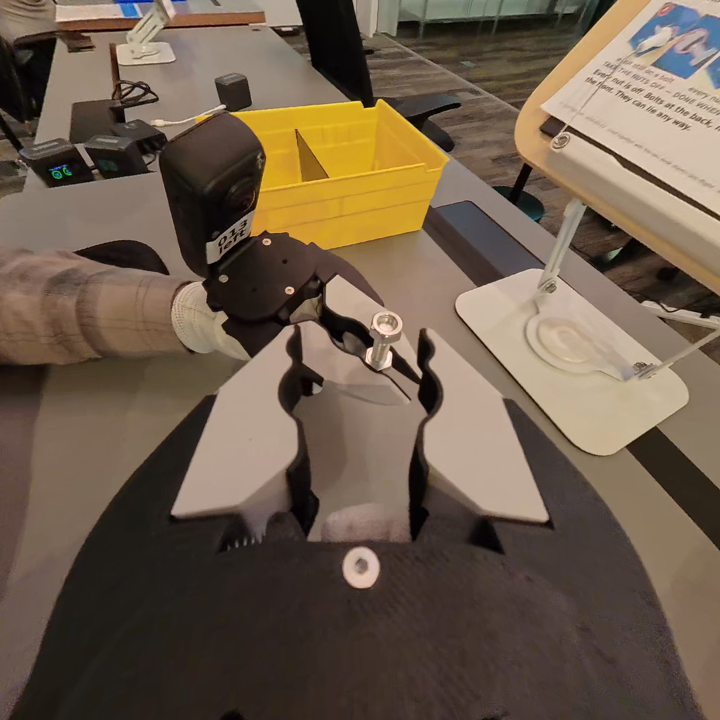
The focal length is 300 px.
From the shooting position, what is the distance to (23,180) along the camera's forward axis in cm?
177.3

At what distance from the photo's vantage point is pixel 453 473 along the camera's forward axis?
0.228 feet

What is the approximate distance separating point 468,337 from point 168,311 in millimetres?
307

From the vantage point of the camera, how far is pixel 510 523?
0.060 m

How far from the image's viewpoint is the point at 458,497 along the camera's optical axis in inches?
2.56

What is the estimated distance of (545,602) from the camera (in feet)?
0.151

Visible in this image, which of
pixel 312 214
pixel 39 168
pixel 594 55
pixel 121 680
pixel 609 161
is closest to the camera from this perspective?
pixel 121 680

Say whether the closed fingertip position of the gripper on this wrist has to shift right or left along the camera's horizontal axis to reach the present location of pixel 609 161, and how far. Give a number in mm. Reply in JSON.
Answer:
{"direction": "right", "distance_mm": 176}

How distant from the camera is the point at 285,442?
0.076 metres

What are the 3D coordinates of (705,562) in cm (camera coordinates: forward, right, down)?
(23.8, 27.3, 16.0)

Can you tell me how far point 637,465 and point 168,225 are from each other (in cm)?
63.8

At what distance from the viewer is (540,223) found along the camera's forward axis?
175.6 centimetres

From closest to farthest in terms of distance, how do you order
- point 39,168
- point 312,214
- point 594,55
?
1. point 594,55
2. point 312,214
3. point 39,168

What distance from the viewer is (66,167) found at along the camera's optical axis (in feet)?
1.781

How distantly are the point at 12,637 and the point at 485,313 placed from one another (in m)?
0.482

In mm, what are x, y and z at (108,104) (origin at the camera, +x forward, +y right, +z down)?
(774, -644, -653)

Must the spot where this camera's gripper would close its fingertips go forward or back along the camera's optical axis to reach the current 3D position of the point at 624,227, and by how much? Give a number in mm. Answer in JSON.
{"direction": "forward", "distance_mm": 71}

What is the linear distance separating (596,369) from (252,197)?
0.367 meters

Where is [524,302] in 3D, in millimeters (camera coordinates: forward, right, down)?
(385, 210, -74)

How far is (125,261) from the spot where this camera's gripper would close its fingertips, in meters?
0.386

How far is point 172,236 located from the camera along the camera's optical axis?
1.425ft

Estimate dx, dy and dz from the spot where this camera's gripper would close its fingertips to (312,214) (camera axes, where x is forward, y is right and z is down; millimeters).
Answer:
(217, -58, -163)

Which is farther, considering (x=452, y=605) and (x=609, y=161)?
(x=609, y=161)

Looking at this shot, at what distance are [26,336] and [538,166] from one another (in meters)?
0.473

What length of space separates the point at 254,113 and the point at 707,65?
473 millimetres

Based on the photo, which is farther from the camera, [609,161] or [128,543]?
[609,161]

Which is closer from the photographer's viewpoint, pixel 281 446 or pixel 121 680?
pixel 121 680
